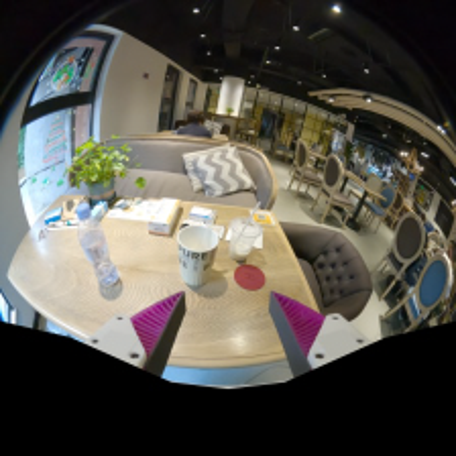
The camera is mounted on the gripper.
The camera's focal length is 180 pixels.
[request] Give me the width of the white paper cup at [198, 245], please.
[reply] Approximately 2.9 inches.
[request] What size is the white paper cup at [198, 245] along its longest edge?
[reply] I make the white paper cup at [198, 245] about 5.6 inches.
